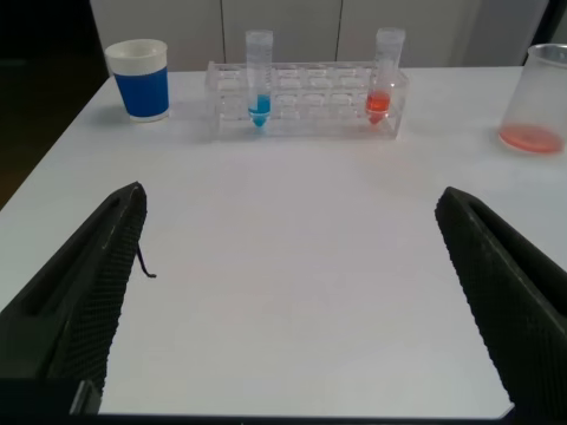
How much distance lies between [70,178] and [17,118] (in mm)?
2280

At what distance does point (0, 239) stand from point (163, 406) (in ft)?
0.776

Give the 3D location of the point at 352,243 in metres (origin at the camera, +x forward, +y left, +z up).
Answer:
(0.348, -0.061, -0.028)

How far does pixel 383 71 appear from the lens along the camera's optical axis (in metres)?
0.446

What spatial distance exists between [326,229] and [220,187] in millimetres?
124

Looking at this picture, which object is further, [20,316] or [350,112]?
[350,112]

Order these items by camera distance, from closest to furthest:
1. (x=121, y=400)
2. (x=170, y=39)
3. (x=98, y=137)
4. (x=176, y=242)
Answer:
(x=121, y=400) → (x=176, y=242) → (x=98, y=137) → (x=170, y=39)

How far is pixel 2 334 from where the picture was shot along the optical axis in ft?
0.214

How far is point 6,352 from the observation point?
2.45 inches

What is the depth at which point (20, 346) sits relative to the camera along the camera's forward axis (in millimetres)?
63

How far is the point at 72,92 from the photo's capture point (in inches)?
95.68

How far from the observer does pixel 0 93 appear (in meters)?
2.412

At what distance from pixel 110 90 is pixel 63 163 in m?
0.208

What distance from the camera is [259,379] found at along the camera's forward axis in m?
0.252

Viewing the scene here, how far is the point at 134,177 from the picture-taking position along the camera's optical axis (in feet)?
1.360

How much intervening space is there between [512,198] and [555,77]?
137mm

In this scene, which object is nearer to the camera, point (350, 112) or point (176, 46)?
point (350, 112)

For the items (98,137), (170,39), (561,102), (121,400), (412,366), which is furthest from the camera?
(170,39)

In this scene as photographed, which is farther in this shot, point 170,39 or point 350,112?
point 170,39

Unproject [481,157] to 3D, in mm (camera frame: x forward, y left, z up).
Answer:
(459, -229, 64)

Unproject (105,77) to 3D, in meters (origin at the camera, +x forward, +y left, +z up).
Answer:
(2.618, 1.267, 0.965)

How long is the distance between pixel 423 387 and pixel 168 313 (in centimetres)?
18.5

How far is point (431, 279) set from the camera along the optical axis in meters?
0.321
